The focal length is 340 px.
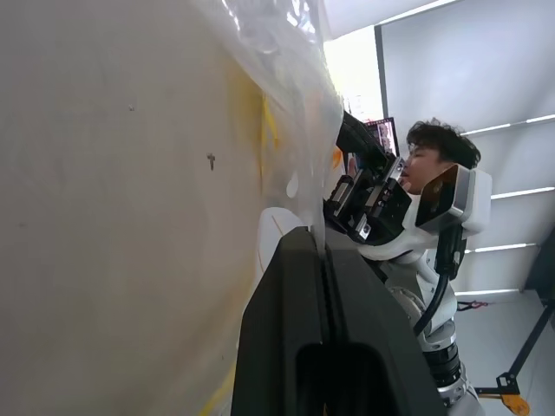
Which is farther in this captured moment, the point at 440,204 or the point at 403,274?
the point at 403,274

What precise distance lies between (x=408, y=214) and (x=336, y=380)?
0.19 meters

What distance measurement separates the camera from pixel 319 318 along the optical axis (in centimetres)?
6.3

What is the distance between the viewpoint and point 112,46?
0.15m

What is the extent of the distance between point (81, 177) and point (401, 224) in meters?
0.19

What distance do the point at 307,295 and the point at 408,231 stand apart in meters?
0.19

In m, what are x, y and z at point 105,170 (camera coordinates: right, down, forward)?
(-0.072, -0.017, 0.143)

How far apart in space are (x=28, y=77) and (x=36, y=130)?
0.060 feet

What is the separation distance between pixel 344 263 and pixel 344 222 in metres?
0.17

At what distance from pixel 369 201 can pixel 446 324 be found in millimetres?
155

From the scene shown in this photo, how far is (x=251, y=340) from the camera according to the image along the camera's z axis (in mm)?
63

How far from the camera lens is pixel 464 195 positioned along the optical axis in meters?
0.21

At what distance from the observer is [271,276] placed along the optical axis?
75mm

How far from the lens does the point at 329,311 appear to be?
6.7 cm

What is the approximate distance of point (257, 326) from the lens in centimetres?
6.4

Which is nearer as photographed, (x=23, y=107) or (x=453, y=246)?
(x=23, y=107)

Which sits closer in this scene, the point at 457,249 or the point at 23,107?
the point at 23,107

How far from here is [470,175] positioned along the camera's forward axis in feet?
0.69

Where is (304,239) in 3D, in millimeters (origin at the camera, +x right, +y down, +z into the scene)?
(7, 7, 86)

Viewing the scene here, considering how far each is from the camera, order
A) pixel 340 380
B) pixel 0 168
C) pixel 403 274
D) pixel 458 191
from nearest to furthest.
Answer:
pixel 340 380
pixel 0 168
pixel 458 191
pixel 403 274

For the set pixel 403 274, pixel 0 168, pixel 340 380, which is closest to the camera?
pixel 340 380

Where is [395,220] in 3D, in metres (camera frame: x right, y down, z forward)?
(0.081, 0.006, 0.236)

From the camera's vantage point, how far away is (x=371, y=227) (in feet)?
0.79
